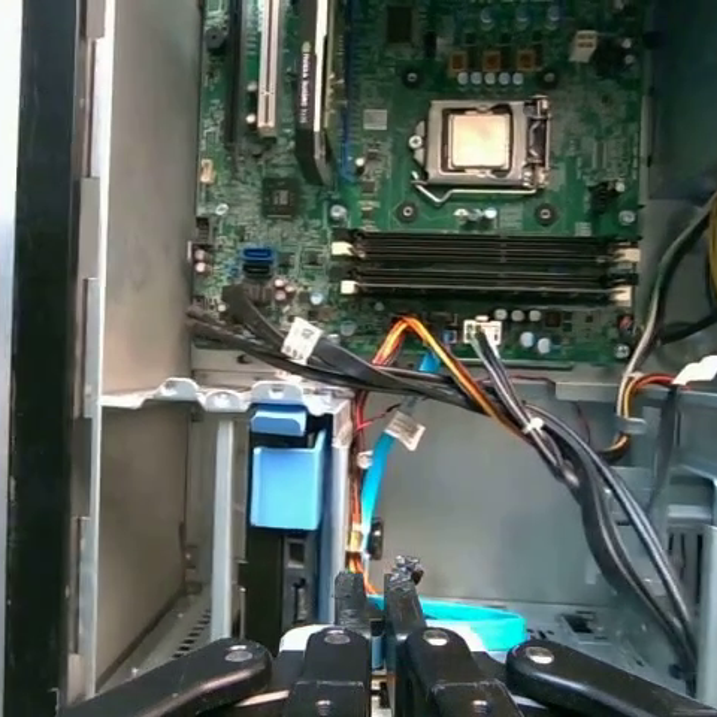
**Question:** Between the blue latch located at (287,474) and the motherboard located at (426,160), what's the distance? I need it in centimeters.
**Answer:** About 20.7 centimeters

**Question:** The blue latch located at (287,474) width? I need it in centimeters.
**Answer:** About 2.3 centimeters

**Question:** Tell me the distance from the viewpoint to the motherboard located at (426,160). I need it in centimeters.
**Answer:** About 32.2 centimeters

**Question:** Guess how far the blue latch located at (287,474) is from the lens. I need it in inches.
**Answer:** About 7.6 inches

